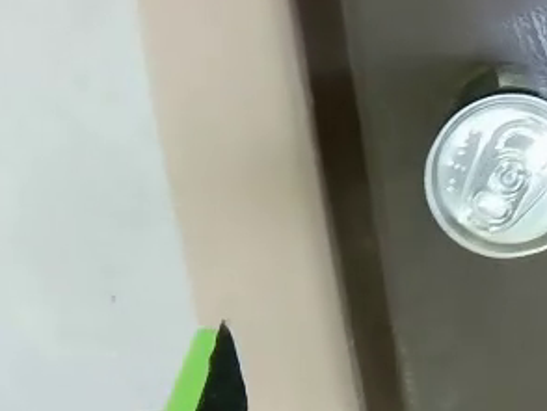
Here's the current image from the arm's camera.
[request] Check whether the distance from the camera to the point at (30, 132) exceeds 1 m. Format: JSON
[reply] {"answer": false}
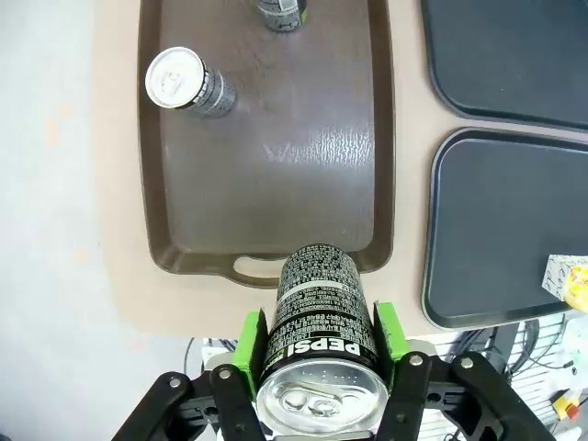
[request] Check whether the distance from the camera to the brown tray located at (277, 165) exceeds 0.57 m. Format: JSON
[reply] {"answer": false}
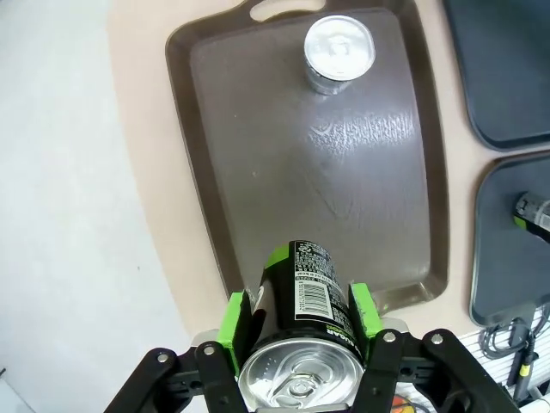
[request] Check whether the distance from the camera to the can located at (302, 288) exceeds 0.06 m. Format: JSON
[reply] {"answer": true}
